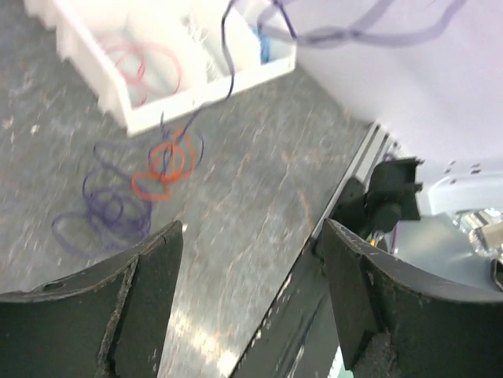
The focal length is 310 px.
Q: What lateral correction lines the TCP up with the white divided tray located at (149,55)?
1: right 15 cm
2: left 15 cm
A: 2
